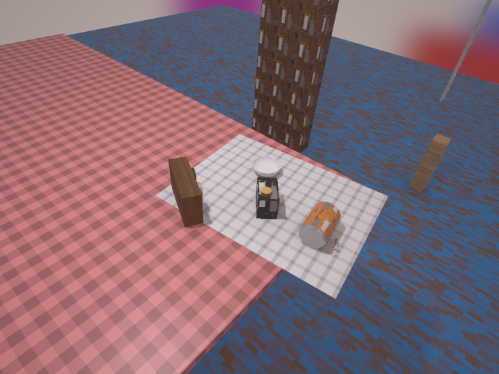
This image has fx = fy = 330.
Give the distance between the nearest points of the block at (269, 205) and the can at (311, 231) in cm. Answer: 7.6
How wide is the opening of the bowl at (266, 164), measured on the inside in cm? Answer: 8.7
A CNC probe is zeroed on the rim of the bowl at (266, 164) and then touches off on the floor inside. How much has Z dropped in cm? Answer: 2.6
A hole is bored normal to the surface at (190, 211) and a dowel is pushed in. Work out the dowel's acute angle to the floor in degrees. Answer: 0
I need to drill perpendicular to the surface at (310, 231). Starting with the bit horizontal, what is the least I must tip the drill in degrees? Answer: 1
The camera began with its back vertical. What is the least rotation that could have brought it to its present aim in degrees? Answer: 41
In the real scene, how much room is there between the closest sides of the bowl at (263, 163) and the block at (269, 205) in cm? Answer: 6.6
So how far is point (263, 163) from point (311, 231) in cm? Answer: 34.8
